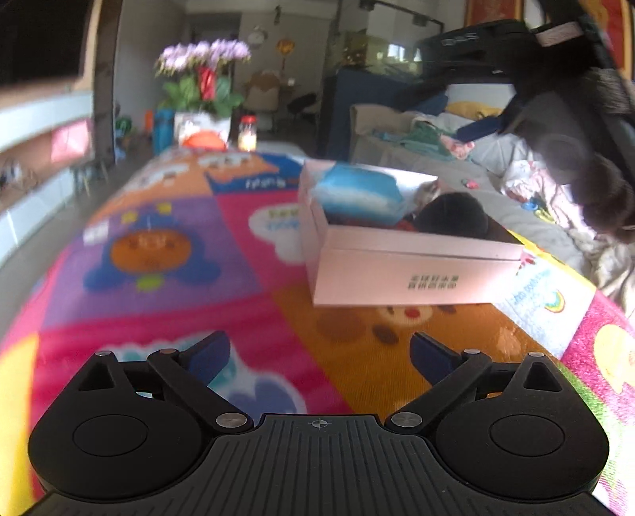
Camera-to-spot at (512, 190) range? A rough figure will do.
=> 99cm
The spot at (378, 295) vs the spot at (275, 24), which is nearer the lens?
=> the spot at (378, 295)
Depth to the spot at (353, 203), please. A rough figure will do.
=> 25cm
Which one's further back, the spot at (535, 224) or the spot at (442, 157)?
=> the spot at (442, 157)
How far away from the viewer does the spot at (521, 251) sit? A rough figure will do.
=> 23cm
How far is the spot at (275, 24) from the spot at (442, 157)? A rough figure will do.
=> 458cm
